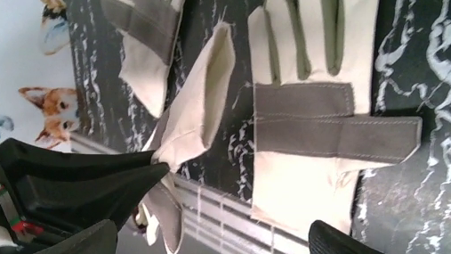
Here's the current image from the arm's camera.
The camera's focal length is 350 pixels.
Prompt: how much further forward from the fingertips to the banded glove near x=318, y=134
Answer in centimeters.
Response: Around 17.6 cm

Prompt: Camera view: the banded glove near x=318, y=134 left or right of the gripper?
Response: Right

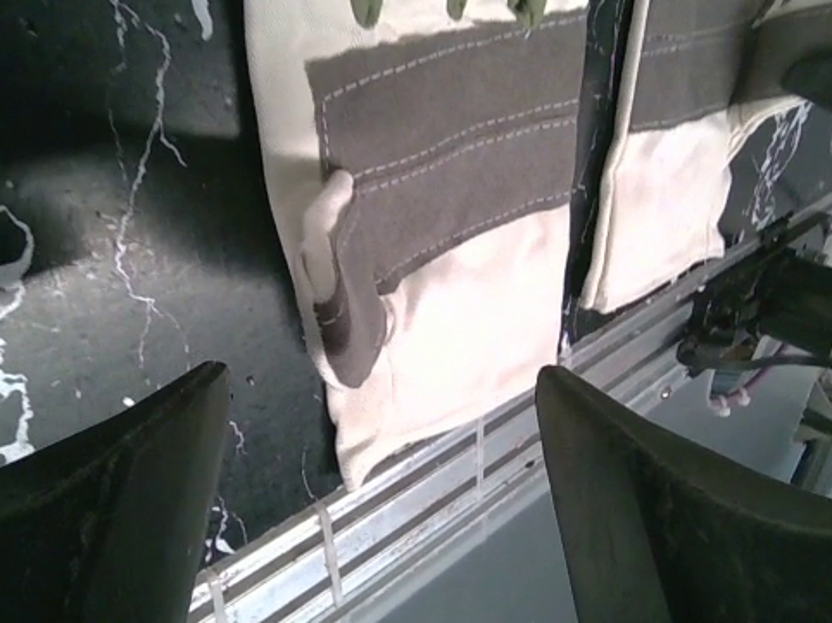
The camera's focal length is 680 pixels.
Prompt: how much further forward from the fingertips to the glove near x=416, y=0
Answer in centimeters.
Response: Around 10.2 cm

